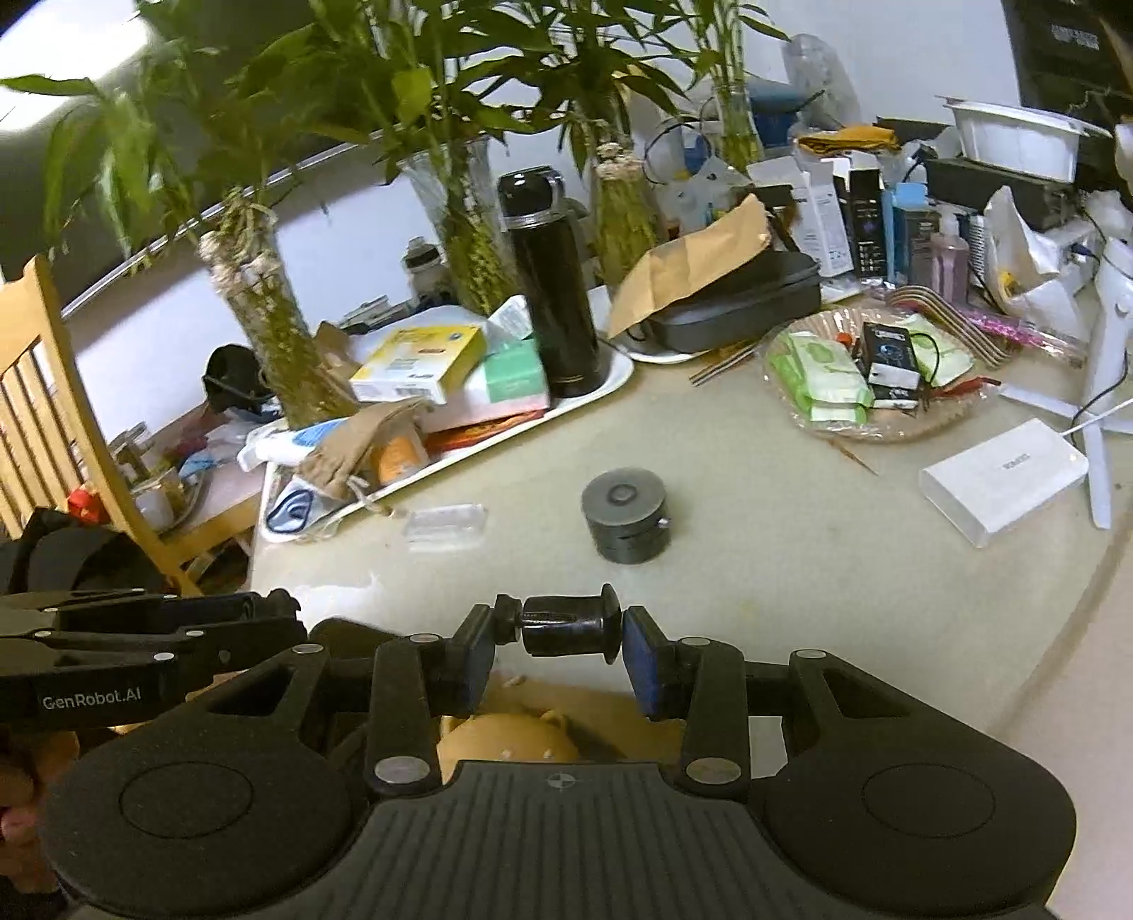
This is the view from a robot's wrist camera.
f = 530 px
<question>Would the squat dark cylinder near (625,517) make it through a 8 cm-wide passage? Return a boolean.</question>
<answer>True</answer>
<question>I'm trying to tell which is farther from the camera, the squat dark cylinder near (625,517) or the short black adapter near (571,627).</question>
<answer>The squat dark cylinder</answer>
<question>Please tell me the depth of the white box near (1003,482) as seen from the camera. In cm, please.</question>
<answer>About 28.6 cm</answer>
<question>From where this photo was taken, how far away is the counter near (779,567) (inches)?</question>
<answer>About 12.9 in</answer>
